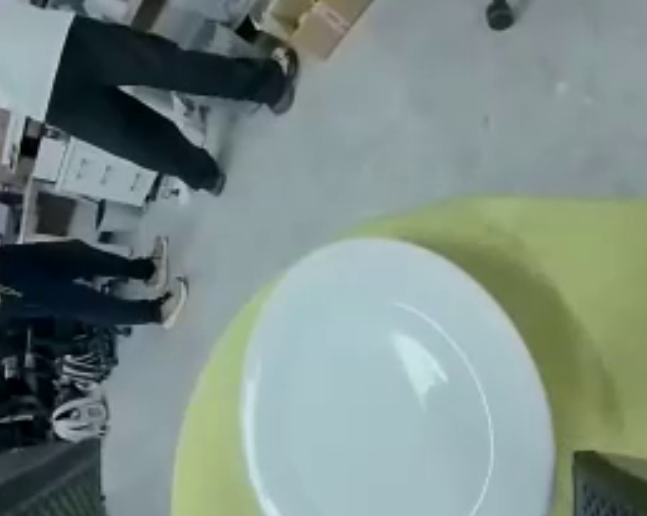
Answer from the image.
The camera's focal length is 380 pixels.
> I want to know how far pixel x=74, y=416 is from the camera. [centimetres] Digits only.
237.0
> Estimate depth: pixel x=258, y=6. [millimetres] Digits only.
1359
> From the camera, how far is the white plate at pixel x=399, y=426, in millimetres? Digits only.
128
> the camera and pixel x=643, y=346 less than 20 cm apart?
Yes
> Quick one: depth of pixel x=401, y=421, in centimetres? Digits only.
12.7
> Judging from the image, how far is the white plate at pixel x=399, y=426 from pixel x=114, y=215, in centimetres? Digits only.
259.9
